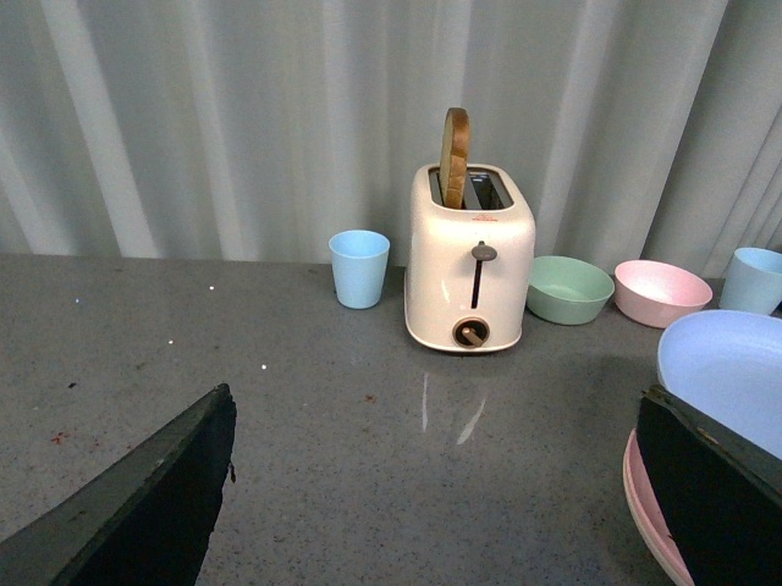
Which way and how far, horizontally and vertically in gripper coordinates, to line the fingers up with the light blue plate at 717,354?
right: 26.0 cm; down: 16.8 cm
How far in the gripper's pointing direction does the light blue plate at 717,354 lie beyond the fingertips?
about 24.3 cm
